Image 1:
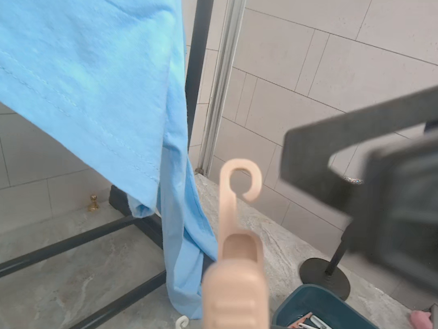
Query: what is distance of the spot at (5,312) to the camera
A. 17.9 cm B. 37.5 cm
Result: B.
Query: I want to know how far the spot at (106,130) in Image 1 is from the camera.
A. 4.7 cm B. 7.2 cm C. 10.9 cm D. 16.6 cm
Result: D.
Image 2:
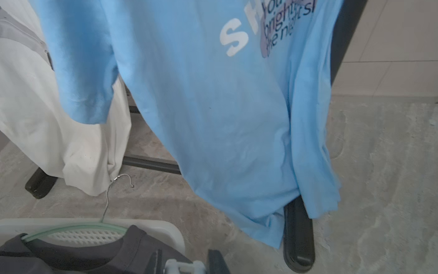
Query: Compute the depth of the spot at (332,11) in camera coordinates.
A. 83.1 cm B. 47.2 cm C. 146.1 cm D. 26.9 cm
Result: D.
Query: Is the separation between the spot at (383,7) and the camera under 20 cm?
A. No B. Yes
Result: A.
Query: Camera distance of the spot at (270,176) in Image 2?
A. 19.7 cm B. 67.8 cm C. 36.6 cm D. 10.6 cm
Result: C.
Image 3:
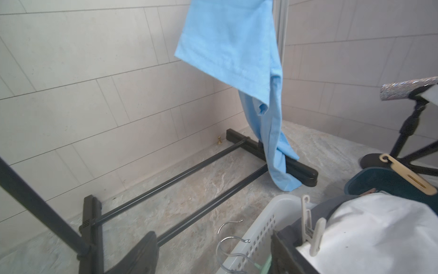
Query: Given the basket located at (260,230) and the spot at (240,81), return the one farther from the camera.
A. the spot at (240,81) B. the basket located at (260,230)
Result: B.
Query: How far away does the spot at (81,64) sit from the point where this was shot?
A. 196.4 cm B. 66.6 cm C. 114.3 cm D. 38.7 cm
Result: D.
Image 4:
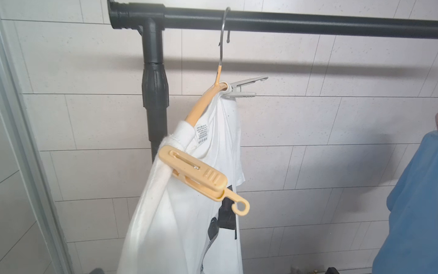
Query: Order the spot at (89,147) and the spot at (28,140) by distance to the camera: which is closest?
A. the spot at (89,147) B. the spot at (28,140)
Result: B.
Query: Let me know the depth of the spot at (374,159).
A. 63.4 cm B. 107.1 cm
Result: A.
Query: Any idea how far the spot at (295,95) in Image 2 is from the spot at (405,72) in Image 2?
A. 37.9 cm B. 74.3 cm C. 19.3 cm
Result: A.
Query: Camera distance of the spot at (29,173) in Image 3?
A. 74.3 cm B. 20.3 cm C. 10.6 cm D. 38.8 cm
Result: D.
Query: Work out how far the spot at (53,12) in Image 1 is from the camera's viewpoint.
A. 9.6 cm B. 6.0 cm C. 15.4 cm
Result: C.
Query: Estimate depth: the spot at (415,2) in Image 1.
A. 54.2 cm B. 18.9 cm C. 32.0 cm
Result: A.
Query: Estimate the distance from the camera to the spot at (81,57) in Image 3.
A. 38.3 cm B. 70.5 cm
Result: A.
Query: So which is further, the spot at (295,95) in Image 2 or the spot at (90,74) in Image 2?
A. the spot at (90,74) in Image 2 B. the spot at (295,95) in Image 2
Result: B.
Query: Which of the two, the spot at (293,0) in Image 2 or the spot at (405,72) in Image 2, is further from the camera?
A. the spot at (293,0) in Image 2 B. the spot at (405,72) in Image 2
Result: B.
